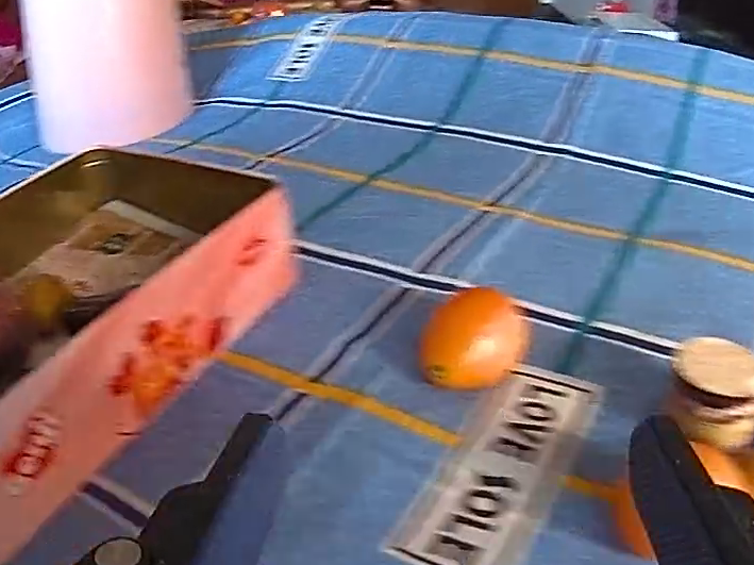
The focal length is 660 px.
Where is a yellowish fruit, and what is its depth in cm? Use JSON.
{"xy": [473, 341], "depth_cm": 22.3}
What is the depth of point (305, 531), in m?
0.178
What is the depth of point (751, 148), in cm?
37.6
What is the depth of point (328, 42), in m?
0.517
